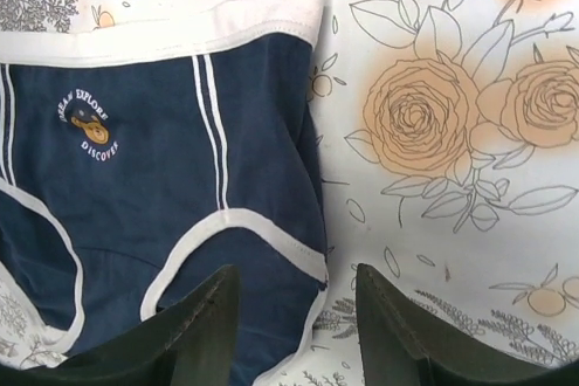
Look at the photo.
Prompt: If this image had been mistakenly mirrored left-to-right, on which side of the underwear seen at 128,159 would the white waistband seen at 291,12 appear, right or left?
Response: left

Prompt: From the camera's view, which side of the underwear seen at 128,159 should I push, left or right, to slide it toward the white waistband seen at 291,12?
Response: left

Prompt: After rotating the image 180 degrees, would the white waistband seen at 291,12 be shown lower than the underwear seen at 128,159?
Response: yes

